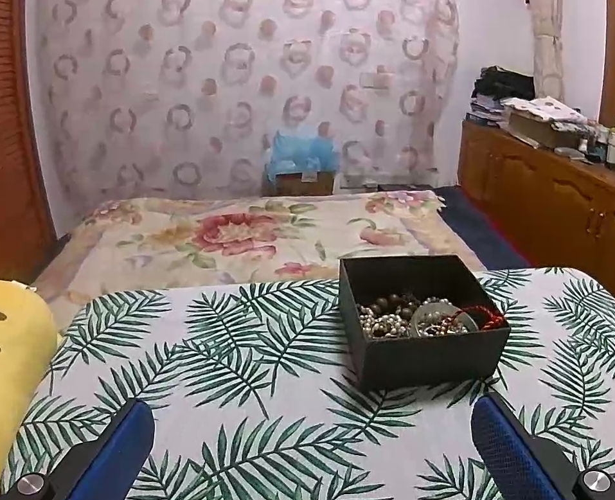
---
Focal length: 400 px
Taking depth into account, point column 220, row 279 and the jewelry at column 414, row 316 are 727 mm apart.
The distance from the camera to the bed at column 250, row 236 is 1237 mm.
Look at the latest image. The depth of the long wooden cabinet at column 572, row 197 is 1387 mm.
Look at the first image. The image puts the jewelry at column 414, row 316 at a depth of 351 mm.
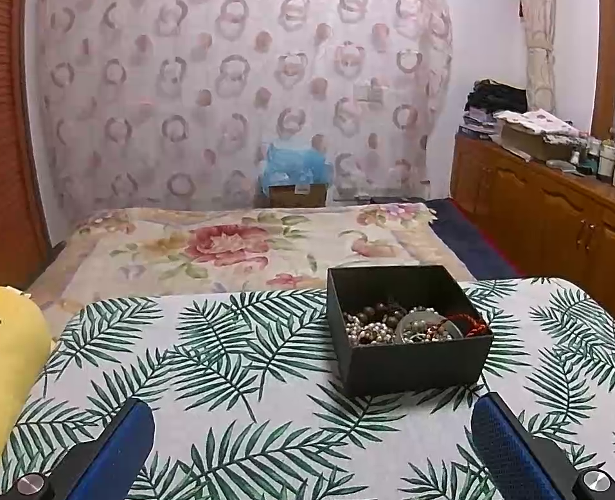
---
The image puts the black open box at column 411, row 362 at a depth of 303 mm.
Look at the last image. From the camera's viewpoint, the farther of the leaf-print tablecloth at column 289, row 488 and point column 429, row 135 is point column 429, row 135.
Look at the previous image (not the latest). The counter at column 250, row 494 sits 226 mm from the camera.
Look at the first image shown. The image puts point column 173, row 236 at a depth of 1225 mm.
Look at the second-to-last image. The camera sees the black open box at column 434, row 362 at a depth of 299 mm.
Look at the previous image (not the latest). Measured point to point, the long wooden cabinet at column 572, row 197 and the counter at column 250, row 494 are 1683 mm apart.
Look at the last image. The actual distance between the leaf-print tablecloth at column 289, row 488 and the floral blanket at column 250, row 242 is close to 1066 mm.
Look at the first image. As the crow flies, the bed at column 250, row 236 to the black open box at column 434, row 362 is 987 mm.
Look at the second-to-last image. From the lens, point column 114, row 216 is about 1286 mm away.
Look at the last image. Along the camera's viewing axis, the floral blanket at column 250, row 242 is 1273 mm out.
